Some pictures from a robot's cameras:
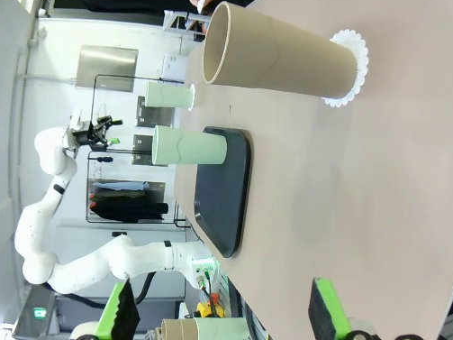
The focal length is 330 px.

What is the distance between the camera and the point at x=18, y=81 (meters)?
around 3.48 m

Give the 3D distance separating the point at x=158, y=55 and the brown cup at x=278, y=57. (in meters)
around 4.39 m

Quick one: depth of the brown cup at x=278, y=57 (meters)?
around 0.30 m

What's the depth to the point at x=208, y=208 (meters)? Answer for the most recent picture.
around 0.82 m

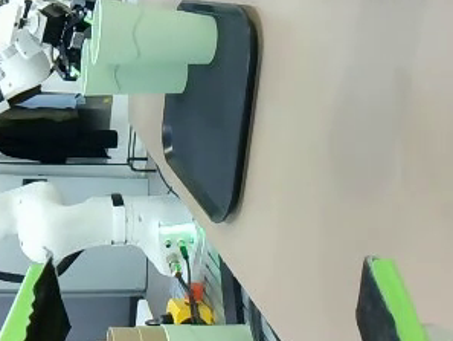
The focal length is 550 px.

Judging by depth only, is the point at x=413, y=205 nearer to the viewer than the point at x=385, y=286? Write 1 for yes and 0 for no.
0

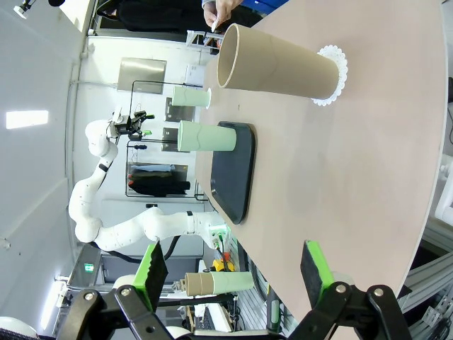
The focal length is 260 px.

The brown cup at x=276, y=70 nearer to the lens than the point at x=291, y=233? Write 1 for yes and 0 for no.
1

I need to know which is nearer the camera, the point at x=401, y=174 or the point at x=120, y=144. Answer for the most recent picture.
the point at x=401, y=174

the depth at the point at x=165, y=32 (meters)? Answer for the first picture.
around 4.30 m

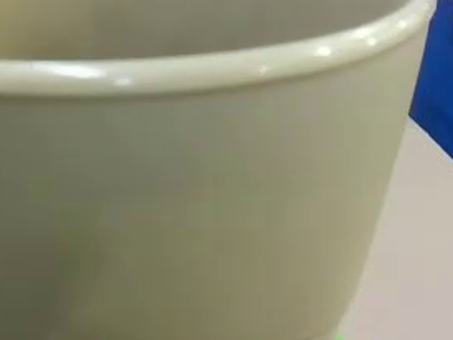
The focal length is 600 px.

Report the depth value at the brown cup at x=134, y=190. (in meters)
around 0.05 m

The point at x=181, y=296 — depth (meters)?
around 0.06 m

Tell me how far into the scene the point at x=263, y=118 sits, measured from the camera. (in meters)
around 0.05 m

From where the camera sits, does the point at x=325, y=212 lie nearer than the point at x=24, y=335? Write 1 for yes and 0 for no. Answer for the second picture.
0

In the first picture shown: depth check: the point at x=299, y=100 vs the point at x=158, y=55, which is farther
the point at x=158, y=55

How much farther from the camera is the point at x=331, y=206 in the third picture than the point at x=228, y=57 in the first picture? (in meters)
0.06 m

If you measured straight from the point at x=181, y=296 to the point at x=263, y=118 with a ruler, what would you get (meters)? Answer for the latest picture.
around 0.02 m

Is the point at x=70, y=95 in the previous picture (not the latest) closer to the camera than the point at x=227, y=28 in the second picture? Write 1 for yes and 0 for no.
0

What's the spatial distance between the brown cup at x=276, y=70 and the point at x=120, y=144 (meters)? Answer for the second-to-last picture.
around 4.38 m

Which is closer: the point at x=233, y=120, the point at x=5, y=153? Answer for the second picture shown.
the point at x=233, y=120

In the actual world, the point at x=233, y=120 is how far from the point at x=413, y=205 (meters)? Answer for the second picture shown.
around 0.32 m

